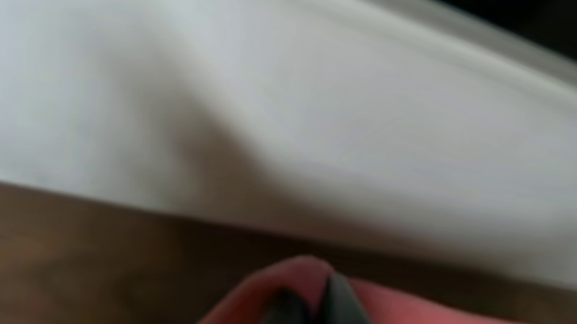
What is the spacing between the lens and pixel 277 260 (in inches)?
23.67

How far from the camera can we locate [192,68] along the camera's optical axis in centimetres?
37.9

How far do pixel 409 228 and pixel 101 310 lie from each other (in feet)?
1.329

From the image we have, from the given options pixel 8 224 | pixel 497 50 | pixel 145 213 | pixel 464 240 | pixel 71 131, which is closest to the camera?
pixel 497 50

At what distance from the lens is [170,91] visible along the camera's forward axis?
401mm

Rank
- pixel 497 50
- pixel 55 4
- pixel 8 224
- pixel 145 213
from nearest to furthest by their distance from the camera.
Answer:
pixel 55 4, pixel 497 50, pixel 8 224, pixel 145 213

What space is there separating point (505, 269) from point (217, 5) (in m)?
0.674

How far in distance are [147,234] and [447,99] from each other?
393 millimetres

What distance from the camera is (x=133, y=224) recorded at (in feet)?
1.810

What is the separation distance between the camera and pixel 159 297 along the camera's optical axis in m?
0.515

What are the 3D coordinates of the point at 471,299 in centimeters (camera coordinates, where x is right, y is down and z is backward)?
(30.1, 22.7, -69.1)

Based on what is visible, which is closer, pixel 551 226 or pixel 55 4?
pixel 55 4

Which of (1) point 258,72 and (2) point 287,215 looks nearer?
(1) point 258,72

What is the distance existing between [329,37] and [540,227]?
475 mm

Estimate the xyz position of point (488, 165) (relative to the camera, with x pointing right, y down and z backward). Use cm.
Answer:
(23.6, 0.5, -49.0)

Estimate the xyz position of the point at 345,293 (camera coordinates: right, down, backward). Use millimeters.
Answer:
(11, 25, -81)

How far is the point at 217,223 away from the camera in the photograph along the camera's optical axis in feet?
1.960

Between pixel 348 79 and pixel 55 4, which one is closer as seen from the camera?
pixel 55 4

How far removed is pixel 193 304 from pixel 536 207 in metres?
0.469

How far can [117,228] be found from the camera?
54.2 centimetres

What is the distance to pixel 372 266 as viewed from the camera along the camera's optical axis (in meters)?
0.656

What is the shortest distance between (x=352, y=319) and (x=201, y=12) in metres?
0.310

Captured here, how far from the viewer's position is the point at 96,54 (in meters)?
0.367
